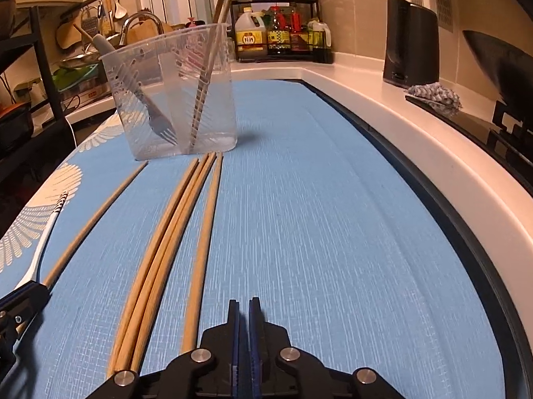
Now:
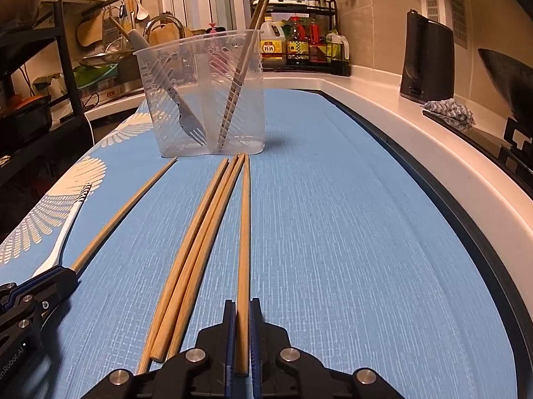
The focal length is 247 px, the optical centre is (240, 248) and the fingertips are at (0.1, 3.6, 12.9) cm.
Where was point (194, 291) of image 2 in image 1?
[155, 302]
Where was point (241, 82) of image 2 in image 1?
[208, 79]
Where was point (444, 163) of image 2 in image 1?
[427, 153]
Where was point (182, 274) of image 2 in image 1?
[144, 285]
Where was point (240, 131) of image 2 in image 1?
[209, 129]
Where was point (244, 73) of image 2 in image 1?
[210, 70]
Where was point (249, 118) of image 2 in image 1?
[218, 115]
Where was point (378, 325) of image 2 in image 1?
[345, 334]
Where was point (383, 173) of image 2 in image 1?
[361, 165]
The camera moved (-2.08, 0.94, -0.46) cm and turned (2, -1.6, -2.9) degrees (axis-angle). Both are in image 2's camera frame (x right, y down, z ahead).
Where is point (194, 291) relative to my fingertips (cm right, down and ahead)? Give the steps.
In image 1: (155, 302)
Lens distortion: too large to triangulate
Depth by eye ≈ 14.1 cm
Right of the camera = (x − centre x) × depth / focal length = (194 − 240) × 14.1 / 247 = -2.6 cm
Down from the camera = (y − centre y) × depth / focal length = (291 − 248) × 14.1 / 247 = 2.5 cm
Offset = (right, down, depth) − fingertips = (-2.6, 2.5, 14.1) − (0.1, 3.6, 12.9) = (-2.7, -1.1, 1.2) cm
Between the fingers? maybe
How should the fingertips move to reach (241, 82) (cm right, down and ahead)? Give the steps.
In image 1: (208, 79)
Lens distortion: too large to triangulate
Depth by eye ≈ 22.6 cm
Right of the camera ≈ 0.1 cm
Down from the camera ≈ -18.2 cm
Offset = (right, down, depth) − fingertips = (0.1, -18.2, 22.6) − (0.1, 3.6, 12.9) = (0.0, -21.8, 9.7) cm
Between the fingers? no
